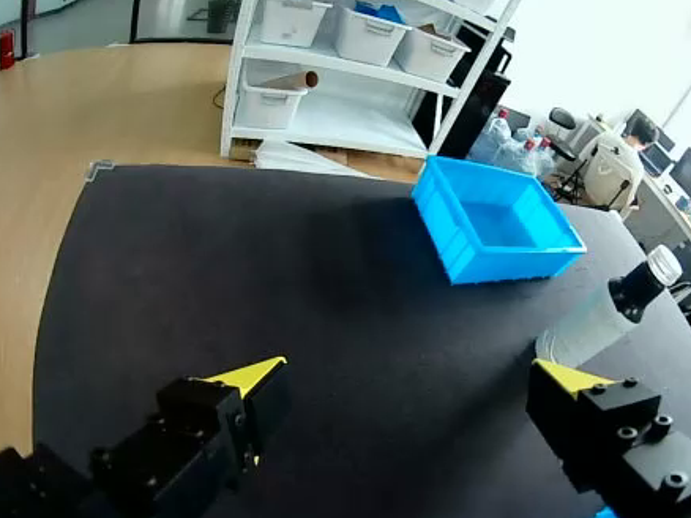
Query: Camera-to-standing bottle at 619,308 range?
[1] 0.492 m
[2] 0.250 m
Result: [2]
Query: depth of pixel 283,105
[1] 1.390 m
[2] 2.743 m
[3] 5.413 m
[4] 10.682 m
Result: [1]
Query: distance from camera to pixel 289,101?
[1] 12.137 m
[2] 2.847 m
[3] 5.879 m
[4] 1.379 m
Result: [4]
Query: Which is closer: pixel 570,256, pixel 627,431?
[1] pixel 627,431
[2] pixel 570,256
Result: [1]
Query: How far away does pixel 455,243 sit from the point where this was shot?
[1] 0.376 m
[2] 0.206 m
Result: [1]
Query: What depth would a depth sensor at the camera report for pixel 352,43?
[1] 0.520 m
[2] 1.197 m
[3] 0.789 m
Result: [2]
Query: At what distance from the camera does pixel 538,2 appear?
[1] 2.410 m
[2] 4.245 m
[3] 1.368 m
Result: [3]
